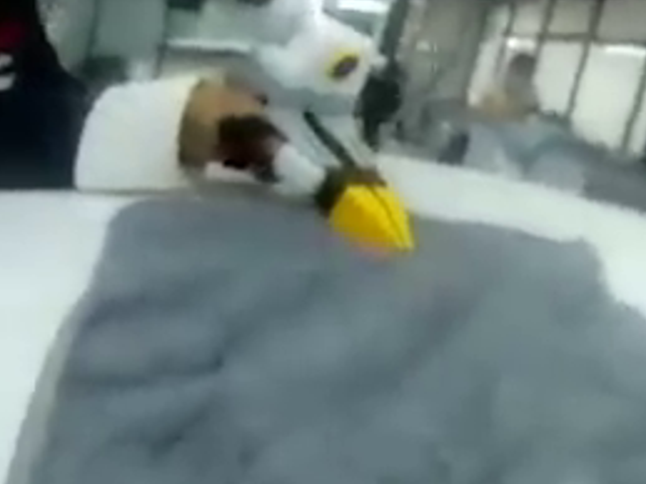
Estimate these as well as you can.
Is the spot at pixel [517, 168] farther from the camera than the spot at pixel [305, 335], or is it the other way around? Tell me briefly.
The farther one is the spot at pixel [517, 168].

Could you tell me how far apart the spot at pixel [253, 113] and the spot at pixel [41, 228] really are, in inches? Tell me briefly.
Best guess: 6.7 inches.

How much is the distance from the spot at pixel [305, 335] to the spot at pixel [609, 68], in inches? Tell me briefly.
approx 204.0 inches

